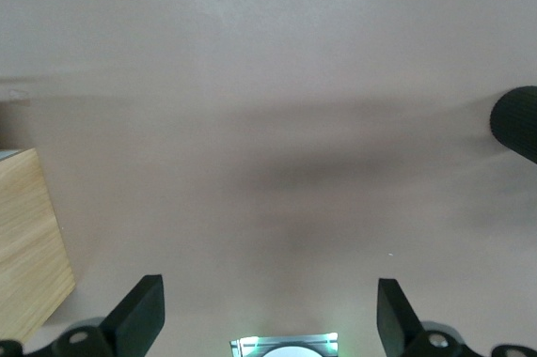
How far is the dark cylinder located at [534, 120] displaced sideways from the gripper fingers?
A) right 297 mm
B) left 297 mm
A

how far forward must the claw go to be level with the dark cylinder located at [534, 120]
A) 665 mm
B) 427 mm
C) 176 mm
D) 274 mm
D

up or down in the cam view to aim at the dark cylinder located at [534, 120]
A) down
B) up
B

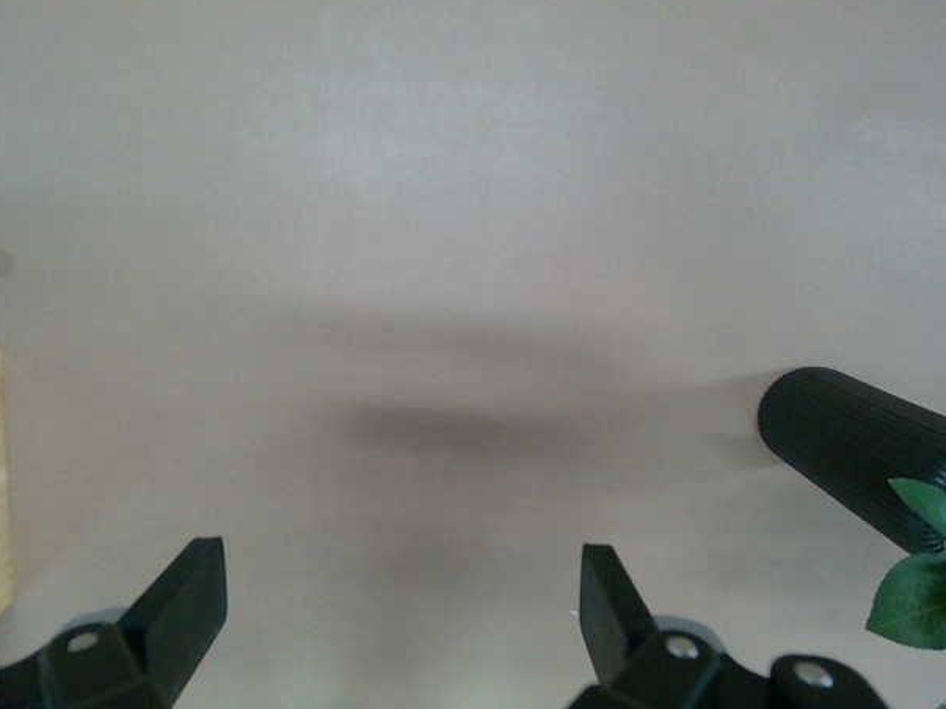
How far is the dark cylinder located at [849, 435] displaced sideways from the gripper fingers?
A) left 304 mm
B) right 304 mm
B

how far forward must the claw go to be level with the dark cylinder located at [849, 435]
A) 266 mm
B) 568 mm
A

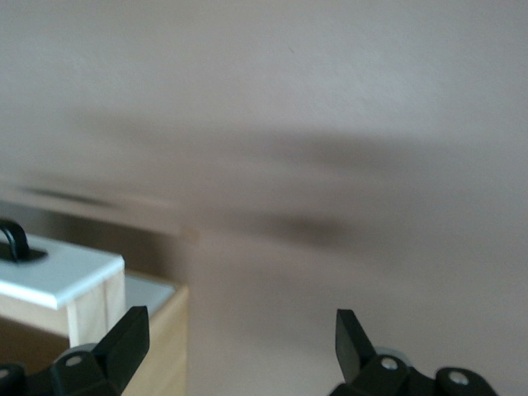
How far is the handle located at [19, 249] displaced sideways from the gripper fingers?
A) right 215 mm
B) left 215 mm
B

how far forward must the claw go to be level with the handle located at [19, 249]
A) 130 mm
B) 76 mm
A

